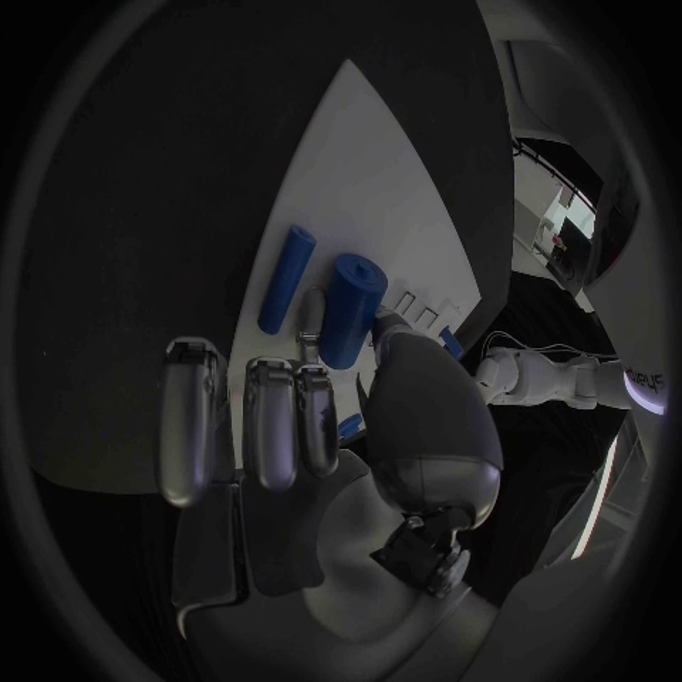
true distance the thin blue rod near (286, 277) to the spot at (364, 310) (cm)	4
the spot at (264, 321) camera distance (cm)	10
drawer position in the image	No drawer in view.
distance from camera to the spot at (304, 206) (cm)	9
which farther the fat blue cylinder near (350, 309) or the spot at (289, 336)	spot at (289, 336)
